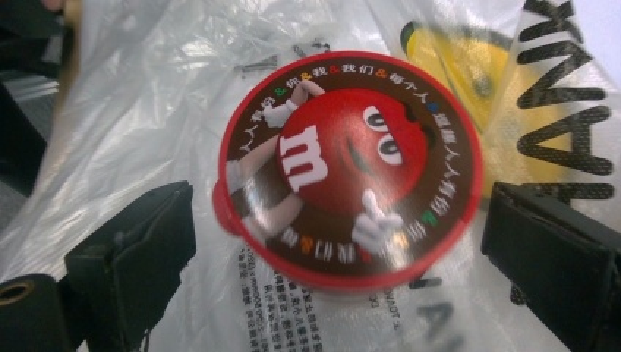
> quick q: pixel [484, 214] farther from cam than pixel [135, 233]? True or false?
True.
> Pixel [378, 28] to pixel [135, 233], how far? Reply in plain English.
Pixel [378, 28] and pixel [135, 233] sit about 17.4 cm from each other.
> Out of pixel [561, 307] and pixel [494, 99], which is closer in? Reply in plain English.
Between pixel [561, 307] and pixel [494, 99], the one that comes first in depth is pixel [561, 307].
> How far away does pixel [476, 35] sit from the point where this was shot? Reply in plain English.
In this image, the depth of pixel [476, 35] is roughly 15.6 cm.
